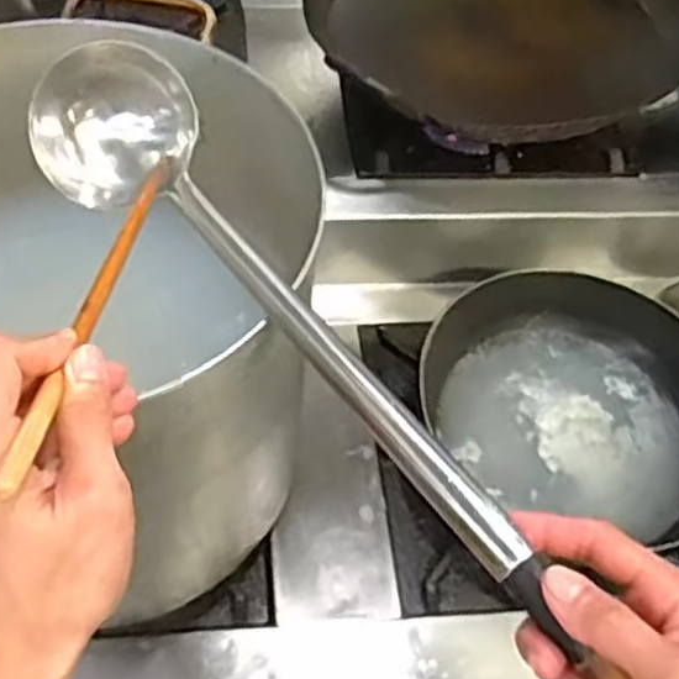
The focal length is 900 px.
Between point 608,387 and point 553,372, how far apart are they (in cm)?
5.2

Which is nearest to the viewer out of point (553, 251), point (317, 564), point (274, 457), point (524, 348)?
point (274, 457)

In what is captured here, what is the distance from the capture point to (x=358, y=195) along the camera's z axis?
91.4 cm

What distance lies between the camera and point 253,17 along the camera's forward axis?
107.2 cm

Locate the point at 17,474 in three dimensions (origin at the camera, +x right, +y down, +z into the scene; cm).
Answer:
(-11.1, 4.6, 30.9)

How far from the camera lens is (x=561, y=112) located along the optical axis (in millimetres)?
1013

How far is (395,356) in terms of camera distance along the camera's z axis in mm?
893

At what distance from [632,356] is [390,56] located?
1.481ft

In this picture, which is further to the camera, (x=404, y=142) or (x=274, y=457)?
(x=404, y=142)

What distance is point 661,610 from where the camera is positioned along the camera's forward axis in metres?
0.37

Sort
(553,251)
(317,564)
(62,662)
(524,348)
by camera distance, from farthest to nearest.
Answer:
(553,251)
(524,348)
(317,564)
(62,662)

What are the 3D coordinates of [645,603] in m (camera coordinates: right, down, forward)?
(0.124, 0.107, 0.375)

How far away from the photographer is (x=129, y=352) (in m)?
0.64

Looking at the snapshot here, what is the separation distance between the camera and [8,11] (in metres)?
0.83

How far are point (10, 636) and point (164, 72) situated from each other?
0.35 meters

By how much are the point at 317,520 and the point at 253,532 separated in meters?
0.11

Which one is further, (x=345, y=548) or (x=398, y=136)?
(x=398, y=136)

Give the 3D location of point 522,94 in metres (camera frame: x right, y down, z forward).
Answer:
(0.210, -0.281, 1.020)

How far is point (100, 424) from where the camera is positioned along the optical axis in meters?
0.35

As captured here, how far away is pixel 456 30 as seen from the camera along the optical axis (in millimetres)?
1016

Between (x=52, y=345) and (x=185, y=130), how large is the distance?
241mm

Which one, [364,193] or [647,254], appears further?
[647,254]

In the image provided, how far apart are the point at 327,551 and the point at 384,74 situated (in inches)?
22.45
